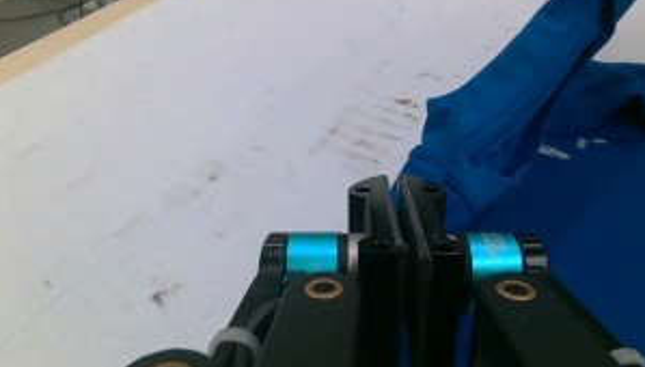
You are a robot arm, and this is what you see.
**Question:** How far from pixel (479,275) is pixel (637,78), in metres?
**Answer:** 0.253 metres

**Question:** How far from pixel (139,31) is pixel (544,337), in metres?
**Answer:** 0.408 metres

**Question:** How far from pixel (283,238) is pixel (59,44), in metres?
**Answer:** 0.384 metres

